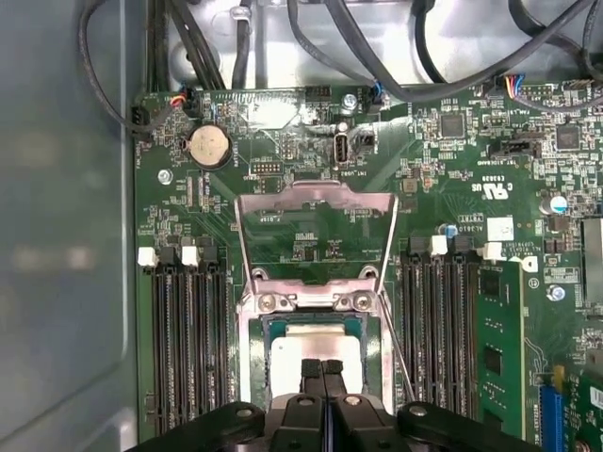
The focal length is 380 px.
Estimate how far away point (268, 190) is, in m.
0.19
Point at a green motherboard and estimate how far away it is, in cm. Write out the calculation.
Location: (488, 181)
Edge pixels: (138, 267), (596, 267)
Size in the image = 596 - 138 = 458 px
True size: about 22.0 cm
Depth = focal length * true size / size in the image = 380 * 22.0 / 458 = 18.3 cm
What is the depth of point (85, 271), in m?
0.15
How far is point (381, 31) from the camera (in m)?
0.20
